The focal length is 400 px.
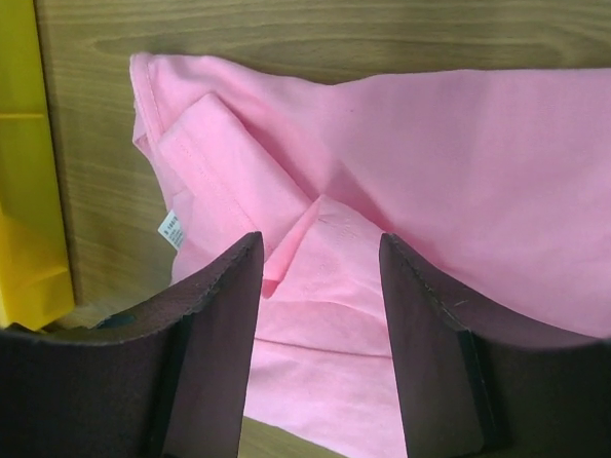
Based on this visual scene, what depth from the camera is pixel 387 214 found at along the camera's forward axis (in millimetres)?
199

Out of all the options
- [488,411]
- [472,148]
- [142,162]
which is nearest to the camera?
[488,411]

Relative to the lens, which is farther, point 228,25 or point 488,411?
point 228,25

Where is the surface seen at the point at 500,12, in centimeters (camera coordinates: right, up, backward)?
(8.3, 9.2, -15.7)

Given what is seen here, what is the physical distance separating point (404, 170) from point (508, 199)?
51 mm

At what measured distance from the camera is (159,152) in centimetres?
24.0

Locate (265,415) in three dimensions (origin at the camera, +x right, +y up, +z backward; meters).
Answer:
(-0.028, -0.126, -0.264)

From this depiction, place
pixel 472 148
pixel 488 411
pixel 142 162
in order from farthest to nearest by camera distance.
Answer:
pixel 142 162, pixel 472 148, pixel 488 411

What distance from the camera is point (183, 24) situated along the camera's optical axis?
233 millimetres

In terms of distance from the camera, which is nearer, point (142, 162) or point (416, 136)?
point (416, 136)

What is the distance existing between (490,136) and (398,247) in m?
0.082

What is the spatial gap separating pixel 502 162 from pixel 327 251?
95mm

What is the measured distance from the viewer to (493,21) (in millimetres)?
159

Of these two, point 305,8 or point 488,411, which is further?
point 305,8

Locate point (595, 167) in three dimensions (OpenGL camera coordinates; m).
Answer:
(0.122, 0.025, -0.154)

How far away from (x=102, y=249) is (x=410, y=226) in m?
0.261

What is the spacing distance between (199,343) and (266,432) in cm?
25.3

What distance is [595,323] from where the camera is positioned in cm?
16.8

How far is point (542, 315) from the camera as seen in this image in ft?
0.580

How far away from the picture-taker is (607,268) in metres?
0.162

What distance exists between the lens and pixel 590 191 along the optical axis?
158 mm

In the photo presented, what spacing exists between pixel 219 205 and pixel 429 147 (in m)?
0.127

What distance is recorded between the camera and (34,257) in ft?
1.039
